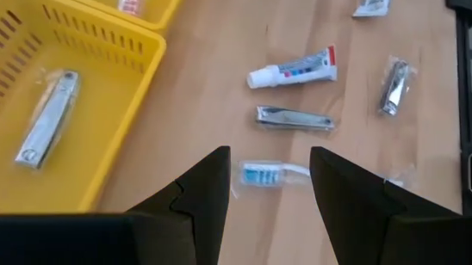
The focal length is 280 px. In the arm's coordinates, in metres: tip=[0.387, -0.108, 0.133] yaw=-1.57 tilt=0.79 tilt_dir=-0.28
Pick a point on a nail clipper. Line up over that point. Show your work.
Nail clipper: pixel (46, 119)
Where the gripper would land: (216, 197)
Error right in the image ~ -0.131 m
Error up in the image ~ 0.050 m
Image right, in the arm's axes = (cos(yaw), sin(yaw)) = (cos(-1.57), sin(-1.57)) = (0.001, -1.000)
Image up, in the arm's axes = (-sin(yaw), cos(yaw)) = (1.000, 0.001)
Move = error right * image right + error up * image up = -0.131 * (0.001, -1.000) + 0.050 * (1.000, 0.001) = (0.050, 0.131) m
New position = tip + move = (0.387, -0.108) + (0.050, 0.131) = (0.437, 0.023) m
Length of the move = sqrt(0.050**2 + 0.131**2) = 0.140 m
Already lined up (within 0.02 m)? 0.140 >= 0.02, so no
